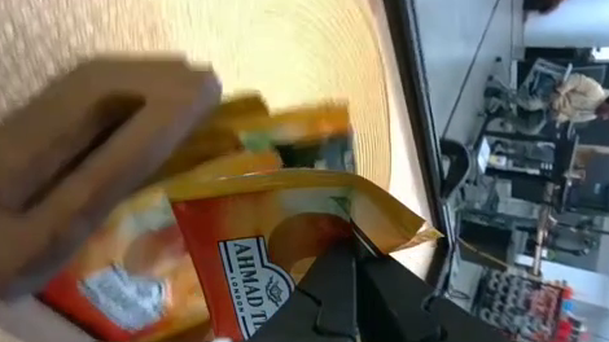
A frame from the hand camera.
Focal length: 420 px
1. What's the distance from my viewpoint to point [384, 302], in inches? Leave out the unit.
2.9
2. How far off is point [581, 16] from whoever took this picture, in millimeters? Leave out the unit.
3815
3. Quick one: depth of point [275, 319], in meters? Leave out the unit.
0.064
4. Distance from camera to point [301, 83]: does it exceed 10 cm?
Yep.
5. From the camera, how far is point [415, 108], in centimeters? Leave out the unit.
41.4
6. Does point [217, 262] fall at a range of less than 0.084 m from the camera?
Nope.
